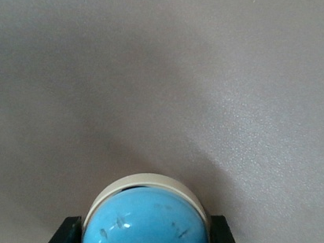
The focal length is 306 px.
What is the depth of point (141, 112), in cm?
15.2
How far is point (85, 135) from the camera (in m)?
0.153
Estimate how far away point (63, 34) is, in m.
0.147
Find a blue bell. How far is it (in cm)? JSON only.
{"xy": [145, 239], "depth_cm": 12.3}
